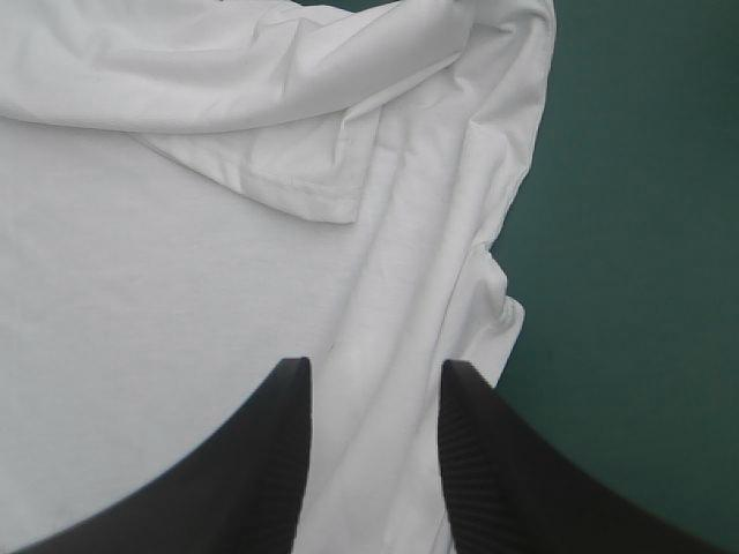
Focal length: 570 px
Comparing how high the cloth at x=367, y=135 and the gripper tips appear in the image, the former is higher.
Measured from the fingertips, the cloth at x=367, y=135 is 241 mm away.
